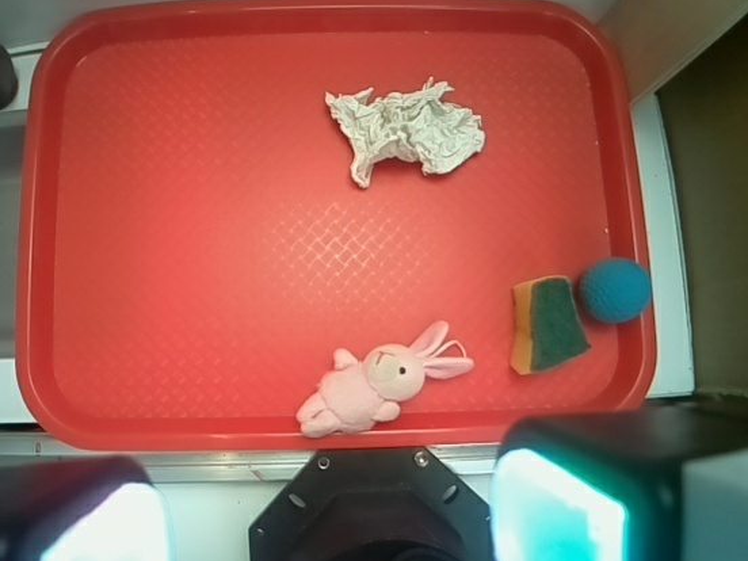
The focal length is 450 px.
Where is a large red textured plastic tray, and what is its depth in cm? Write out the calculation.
Pixel: (167, 197)
Endpoints: (20, 231), (641, 211)
Size in the image = √((641 - 20)² + (231 - 211)²) = 621 px
Physical size ≈ 40.4 cm
Distance = focal length × physical size / size in the image = 450 × 40.4 / 621 = 29.3 cm
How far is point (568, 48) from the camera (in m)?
0.307
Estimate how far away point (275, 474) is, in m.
0.282
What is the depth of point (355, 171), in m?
0.289
